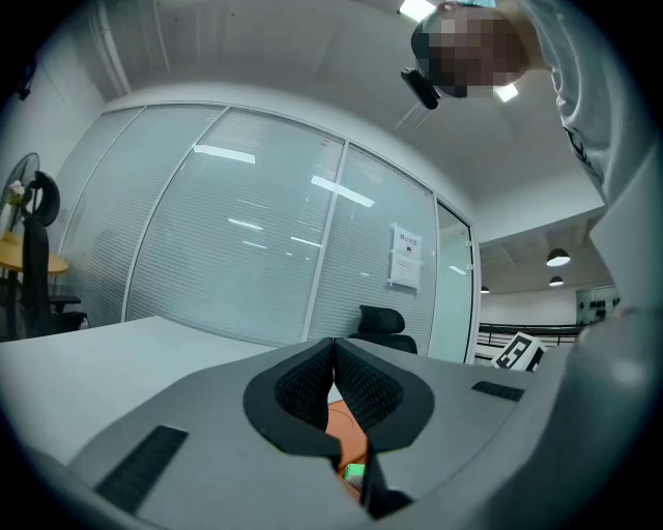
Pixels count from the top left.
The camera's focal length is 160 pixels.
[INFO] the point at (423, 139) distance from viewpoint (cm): 184.1
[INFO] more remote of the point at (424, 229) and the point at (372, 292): point at (424, 229)
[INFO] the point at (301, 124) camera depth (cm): 114.2
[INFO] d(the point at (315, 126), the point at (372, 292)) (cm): 155.2
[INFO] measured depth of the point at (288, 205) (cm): 97.9
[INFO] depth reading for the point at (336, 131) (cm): 124.3
